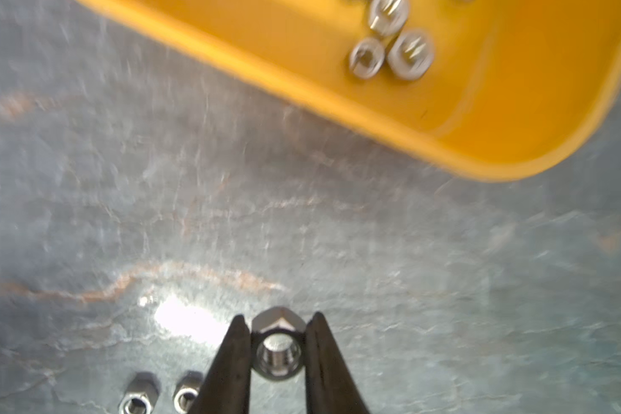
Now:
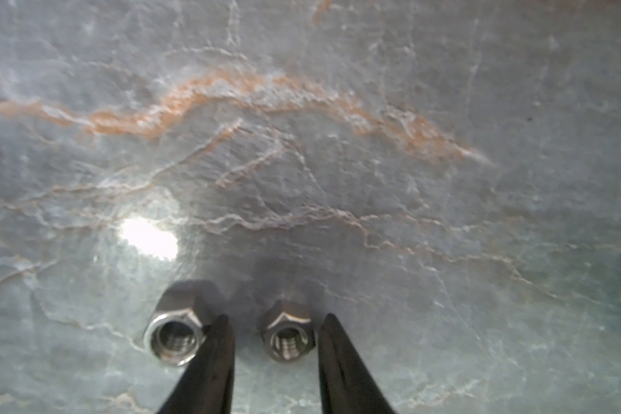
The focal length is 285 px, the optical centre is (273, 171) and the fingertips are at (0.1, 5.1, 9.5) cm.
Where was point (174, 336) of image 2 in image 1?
[135, 406]
